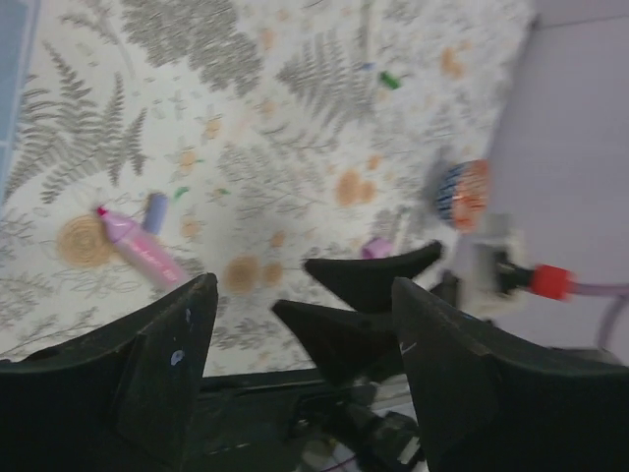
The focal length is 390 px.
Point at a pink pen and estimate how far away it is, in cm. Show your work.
Position in the image: (136, 245)
Endpoints: (128, 259), (151, 236)
Size in the image = sqrt((151 - 128)^2 + (259 - 236)^2) = 33 px
Physical size: about 2.5 cm
Distance from the camera = focal length * physical size / size in the image = 390 * 2.5 / 33 = 29.5 cm
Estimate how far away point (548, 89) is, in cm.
73.6
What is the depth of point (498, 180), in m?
0.761
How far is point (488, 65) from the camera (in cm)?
65.8
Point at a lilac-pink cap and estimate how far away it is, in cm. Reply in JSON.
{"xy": [378, 248], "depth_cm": 52.5}
